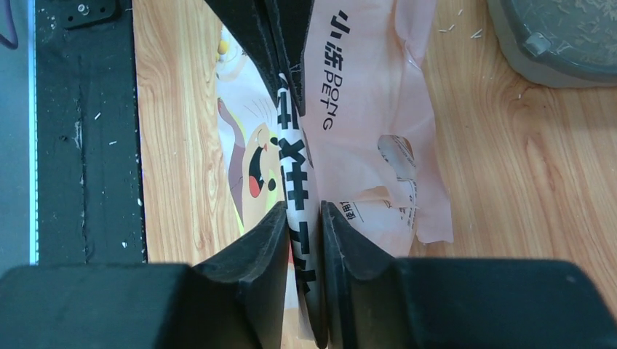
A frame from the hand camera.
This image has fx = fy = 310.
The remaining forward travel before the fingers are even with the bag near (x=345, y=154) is 25 mm.
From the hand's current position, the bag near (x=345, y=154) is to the right.
